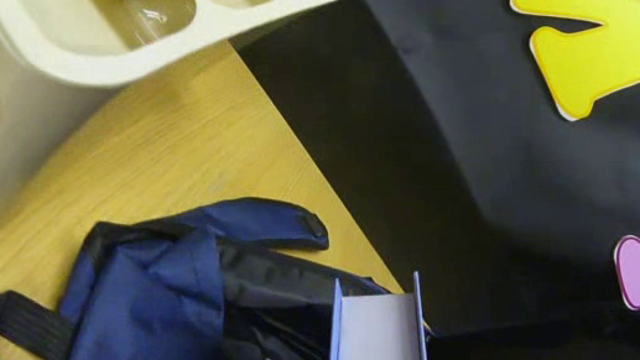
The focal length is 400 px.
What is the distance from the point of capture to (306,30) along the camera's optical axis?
445mm

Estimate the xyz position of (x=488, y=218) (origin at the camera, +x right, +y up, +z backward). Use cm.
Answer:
(22.6, -5.4, -49.1)

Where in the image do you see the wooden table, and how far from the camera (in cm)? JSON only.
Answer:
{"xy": [193, 129], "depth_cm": 38.7}

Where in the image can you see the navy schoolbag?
[144, 351]

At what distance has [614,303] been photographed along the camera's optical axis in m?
0.460

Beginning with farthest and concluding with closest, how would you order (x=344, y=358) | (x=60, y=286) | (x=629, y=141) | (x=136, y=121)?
(x=629, y=141) → (x=136, y=121) → (x=60, y=286) → (x=344, y=358)

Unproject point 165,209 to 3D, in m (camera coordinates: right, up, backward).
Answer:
(-0.131, -0.023, -0.312)

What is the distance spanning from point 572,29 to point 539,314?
1.630 ft

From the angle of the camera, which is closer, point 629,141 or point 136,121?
point 136,121

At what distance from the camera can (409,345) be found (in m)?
0.125

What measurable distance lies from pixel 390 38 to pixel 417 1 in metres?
0.062

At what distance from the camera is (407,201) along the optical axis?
1.711 feet

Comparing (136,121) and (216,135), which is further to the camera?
(216,135)

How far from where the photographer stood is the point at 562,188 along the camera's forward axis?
449 millimetres

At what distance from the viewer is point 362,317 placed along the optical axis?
13.9 centimetres

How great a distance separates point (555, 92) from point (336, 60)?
27.1cm

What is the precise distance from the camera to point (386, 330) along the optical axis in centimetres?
13.2

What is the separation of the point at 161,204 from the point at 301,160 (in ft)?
0.819

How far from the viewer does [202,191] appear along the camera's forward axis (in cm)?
35.9

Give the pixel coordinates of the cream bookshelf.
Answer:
[94,17]
